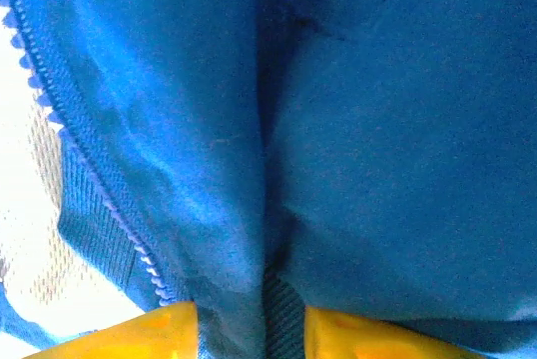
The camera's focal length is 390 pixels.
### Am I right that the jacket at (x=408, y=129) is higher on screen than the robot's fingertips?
Yes

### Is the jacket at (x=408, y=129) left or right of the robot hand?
Right

